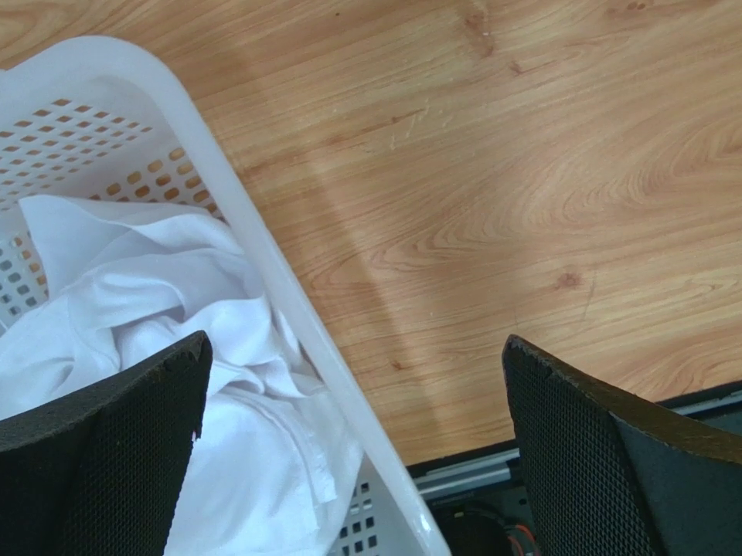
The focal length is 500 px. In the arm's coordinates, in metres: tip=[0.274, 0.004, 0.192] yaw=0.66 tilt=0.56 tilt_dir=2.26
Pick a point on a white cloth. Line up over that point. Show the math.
White cloth: at (153, 279)
Going straight down, the gripper lands at: (363, 224)
Offset right in the picture ≈ -0.101 m
Offset up in the picture ≈ -0.010 m
Picture right, in the arm's axes = (cos(yaw), sin(yaw)) = (cos(0.66), sin(0.66)) = (0.790, 0.613)
Picture up, in the arm's axes = (-sin(yaw), cos(yaw)) = (-0.613, 0.790)
Move = offset right × picture right + offset up × picture up = -0.101 × (0.790, 0.613) + (-0.010) × (-0.613, 0.790) = (-0.074, -0.070) m
Target = tip + move = (0.274, 0.004) + (-0.074, -0.070) = (0.200, -0.066) m
Length of the move = √((-0.074)² + (-0.070)²) = 0.102 m
Lined up already (within 0.02 m)? 0.102 ≥ 0.02, so no
